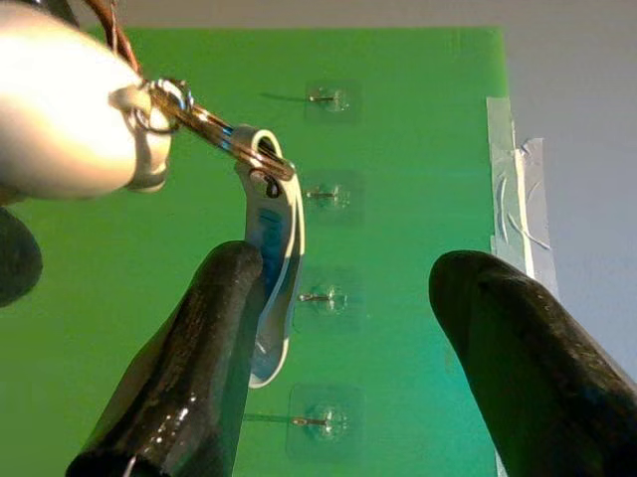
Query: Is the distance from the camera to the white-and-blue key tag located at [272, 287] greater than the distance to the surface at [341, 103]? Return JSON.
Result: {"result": false}
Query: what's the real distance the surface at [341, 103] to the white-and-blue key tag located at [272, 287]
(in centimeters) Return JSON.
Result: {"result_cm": 32.0}
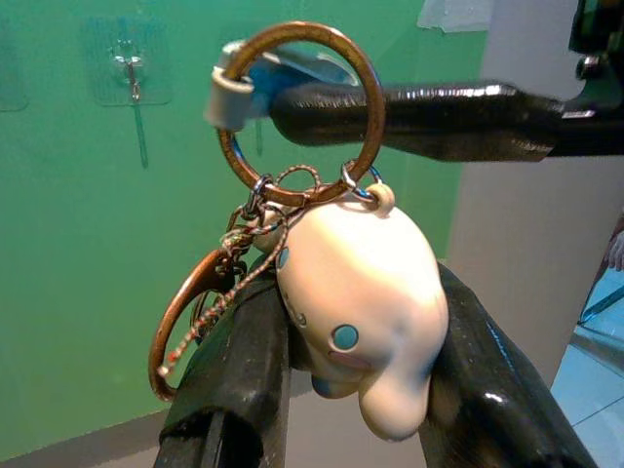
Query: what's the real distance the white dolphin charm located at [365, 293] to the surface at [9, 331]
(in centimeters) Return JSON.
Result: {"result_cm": 33.5}
